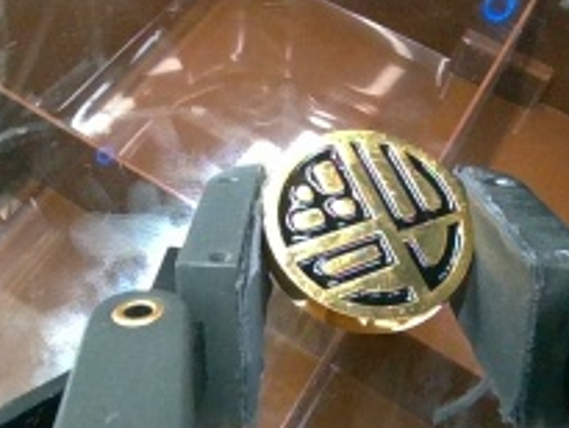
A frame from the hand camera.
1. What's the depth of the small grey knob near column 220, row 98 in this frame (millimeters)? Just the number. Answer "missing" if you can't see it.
missing
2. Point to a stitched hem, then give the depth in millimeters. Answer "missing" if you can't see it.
missing
